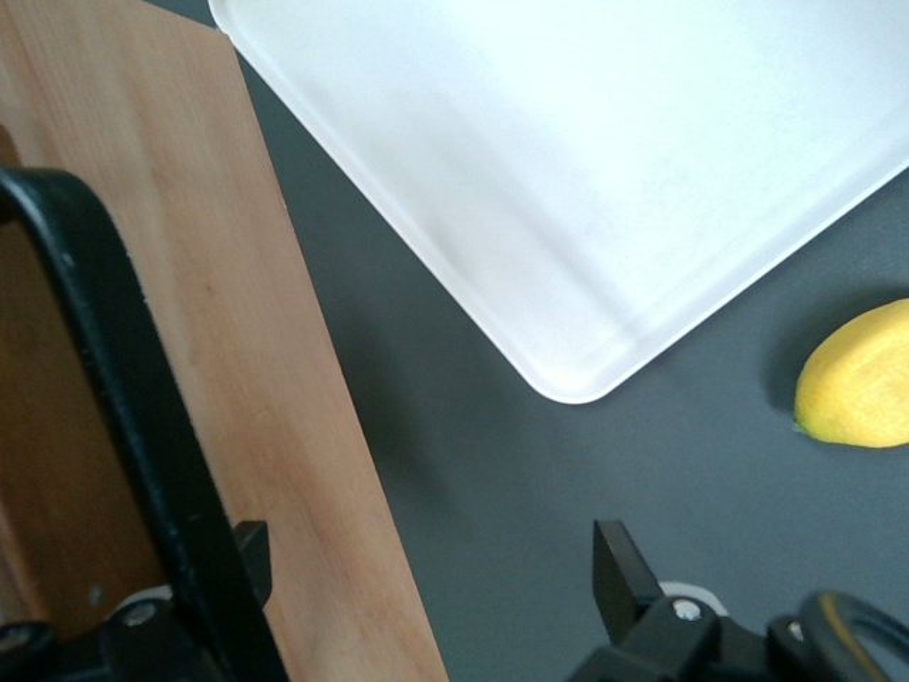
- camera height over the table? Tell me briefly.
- The lens's height over the table is 328 mm.
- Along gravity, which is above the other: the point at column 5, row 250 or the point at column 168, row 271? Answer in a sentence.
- Of the point at column 5, row 250 and the point at column 168, row 271, the point at column 5, row 250 is higher.
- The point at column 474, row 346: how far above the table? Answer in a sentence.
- Relative to the table, the height of the point at column 474, row 346 is 0 mm.
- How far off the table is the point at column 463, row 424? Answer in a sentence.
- The point at column 463, row 424 is 0 mm above the table.
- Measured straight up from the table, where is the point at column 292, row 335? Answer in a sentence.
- Measured up from the table, the point at column 292, row 335 is at 174 mm.
